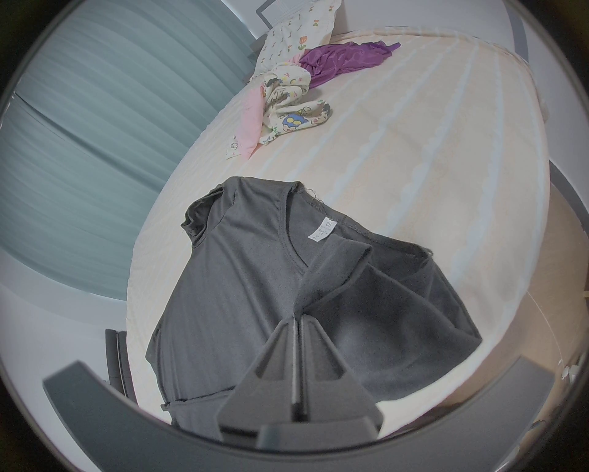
From the lens, the spot at pixel (435, 263) is about 10.7 cm away.
From the lens, the spot at pixel (296, 151) is about 25.0 cm away.
From the lens, the spot at pixel (328, 137) is about 22.5 cm away.
From the lens, the spot at pixel (196, 181) is about 47.7 cm away.
From the lens, the spot at pixel (291, 151) is about 25.6 cm away.
From the lens, the spot at pixel (282, 224) is about 20.2 cm away.
As the crow flies, the spot at pixel (167, 341) to the spot at pixel (196, 181) is 48.4 cm.
The segment joining the spot at pixel (435, 263) and the spot at pixel (291, 151) has a length of 25.8 cm.
